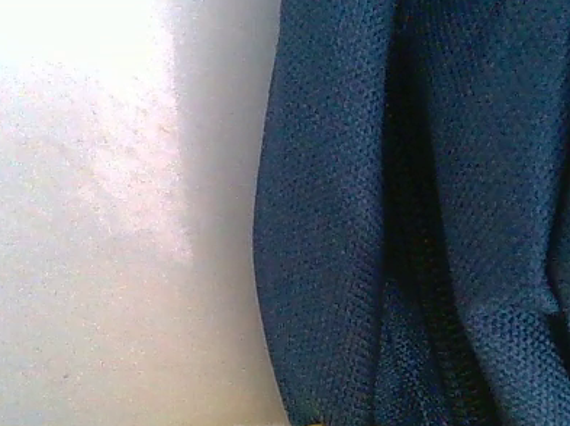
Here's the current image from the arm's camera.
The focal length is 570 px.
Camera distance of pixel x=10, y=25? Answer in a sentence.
The camera is separated from pixel x=10, y=25 by 7.5cm.
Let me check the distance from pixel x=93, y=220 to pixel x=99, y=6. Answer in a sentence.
Taking depth into account, pixel x=93, y=220 and pixel x=99, y=6 are 2.9cm apart.
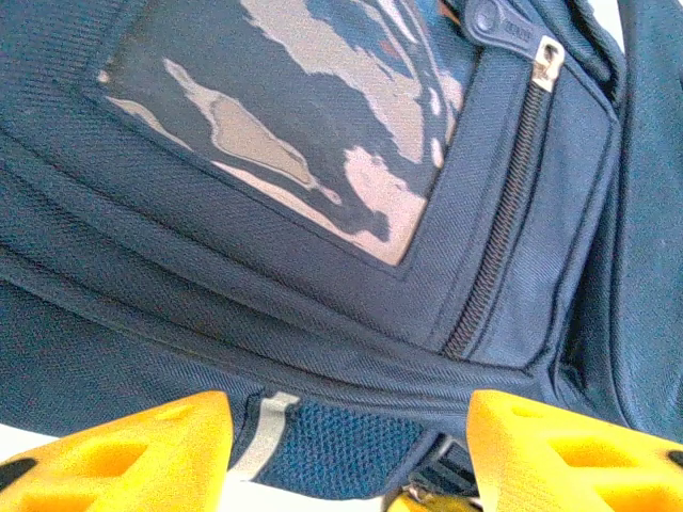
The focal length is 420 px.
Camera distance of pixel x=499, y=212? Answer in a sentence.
The camera is separated from pixel x=499, y=212 by 13.7cm.
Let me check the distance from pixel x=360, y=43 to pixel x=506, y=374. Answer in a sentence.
Taking depth into account, pixel x=360, y=43 and pixel x=506, y=374 are 11.3cm apart.
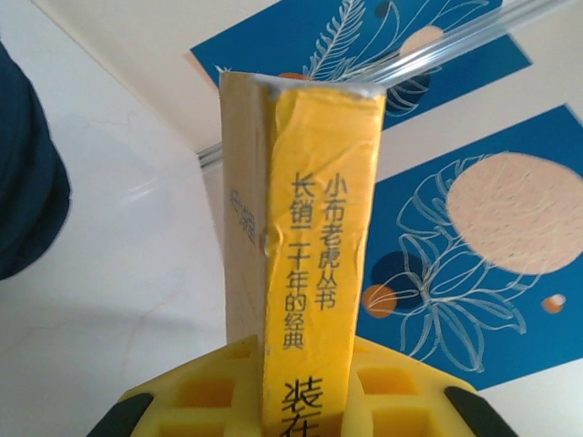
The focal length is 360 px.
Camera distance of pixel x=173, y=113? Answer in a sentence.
The camera is separated from pixel x=173, y=113 by 74.2cm.
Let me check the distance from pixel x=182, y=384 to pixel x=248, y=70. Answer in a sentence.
Taking depth into account, pixel x=182, y=384 and pixel x=248, y=70 are 72.2cm apart.
